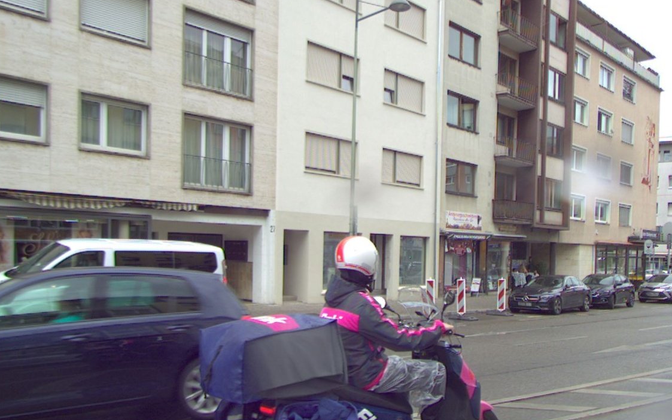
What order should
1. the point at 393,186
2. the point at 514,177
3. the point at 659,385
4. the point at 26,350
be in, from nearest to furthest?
the point at 26,350
the point at 659,385
the point at 393,186
the point at 514,177

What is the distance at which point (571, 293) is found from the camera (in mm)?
22965

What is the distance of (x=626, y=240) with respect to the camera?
141 ft

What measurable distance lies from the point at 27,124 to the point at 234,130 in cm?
621

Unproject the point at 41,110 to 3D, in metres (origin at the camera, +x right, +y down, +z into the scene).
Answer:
(-7.22, -2.32, 14.56)

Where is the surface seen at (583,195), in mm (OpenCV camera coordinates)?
(15408, -777, 37269)

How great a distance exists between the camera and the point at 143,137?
1642 cm

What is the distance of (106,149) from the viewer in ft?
51.1

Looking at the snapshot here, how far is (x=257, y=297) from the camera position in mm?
3177

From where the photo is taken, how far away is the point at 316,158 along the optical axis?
68.9 ft

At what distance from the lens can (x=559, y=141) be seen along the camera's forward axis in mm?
34401

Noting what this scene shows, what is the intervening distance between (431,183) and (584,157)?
16.6m

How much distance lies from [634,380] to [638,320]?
34.3 ft

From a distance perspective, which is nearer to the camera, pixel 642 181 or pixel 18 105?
pixel 18 105

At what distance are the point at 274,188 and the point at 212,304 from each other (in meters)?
16.5

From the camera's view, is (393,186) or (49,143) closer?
(49,143)

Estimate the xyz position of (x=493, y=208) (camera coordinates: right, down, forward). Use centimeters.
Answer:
(773, -3, 2930)

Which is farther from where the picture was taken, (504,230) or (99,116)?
(504,230)

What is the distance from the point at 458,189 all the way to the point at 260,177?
37.9 feet

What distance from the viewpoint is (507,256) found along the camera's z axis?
30.7 meters

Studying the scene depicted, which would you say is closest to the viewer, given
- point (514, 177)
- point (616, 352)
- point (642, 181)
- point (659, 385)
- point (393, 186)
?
point (659, 385)

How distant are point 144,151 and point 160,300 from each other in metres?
14.1

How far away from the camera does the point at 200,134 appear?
17.9 meters
